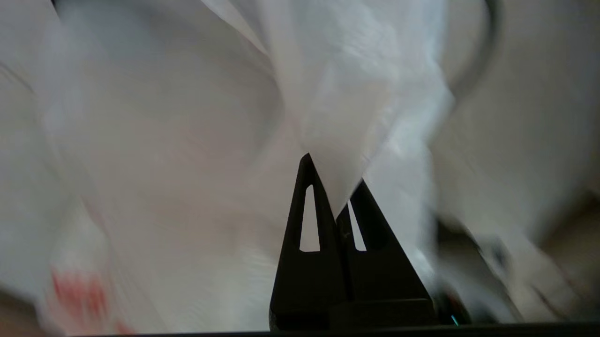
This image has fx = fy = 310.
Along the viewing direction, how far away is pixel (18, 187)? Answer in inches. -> ~18.7 in
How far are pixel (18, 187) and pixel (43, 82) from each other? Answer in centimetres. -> ~17.2 cm
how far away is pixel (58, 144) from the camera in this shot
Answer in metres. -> ~0.460 m
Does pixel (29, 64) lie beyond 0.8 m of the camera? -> nope
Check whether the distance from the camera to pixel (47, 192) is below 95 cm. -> yep
